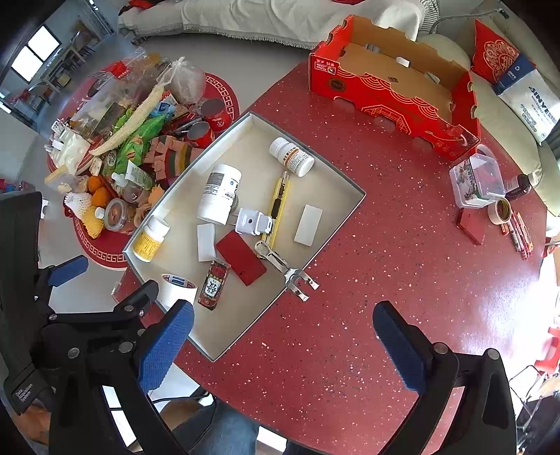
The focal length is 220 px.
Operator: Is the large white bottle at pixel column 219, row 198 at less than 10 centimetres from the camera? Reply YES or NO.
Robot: NO
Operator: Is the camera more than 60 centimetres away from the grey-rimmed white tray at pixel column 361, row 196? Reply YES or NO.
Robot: NO
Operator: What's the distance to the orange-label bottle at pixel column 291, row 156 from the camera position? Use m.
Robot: It's roughly 0.263 metres from the lens.
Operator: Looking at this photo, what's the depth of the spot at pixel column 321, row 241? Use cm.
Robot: Approximately 27.6 centimetres.
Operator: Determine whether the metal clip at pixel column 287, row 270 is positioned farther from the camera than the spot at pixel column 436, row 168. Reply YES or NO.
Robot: NO
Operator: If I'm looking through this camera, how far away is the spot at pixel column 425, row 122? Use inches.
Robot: 9.6 inches.
